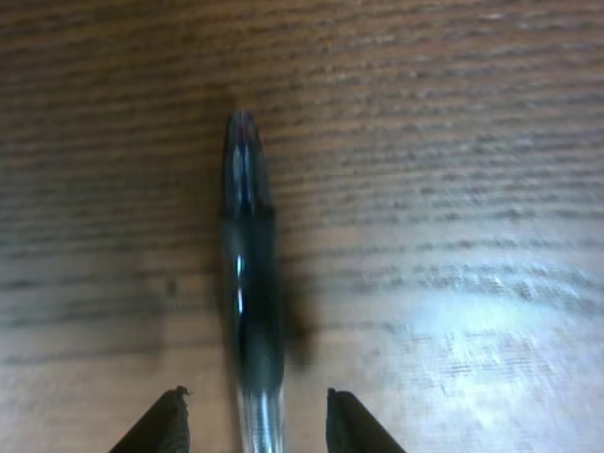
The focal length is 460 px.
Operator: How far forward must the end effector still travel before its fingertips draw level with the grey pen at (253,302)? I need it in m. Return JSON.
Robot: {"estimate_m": 0.008}
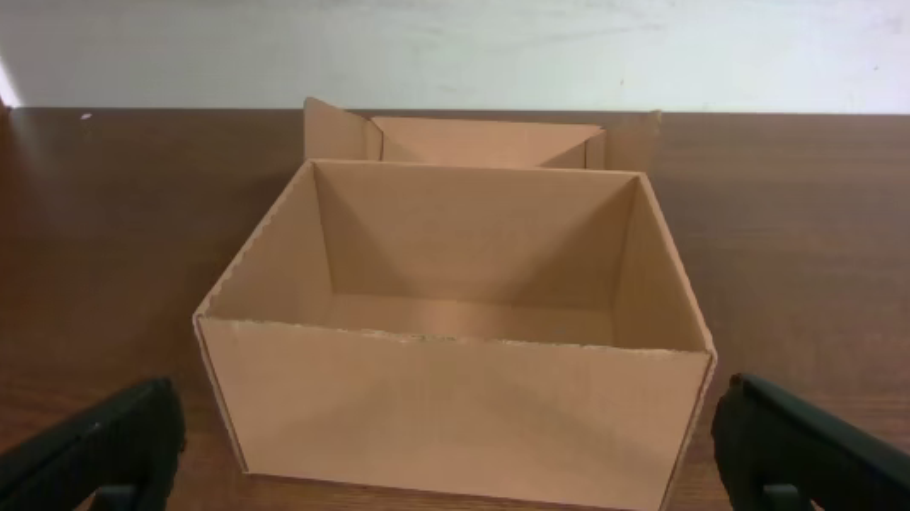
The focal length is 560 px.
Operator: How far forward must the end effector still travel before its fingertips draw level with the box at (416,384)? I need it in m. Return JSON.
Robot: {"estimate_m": 0.093}
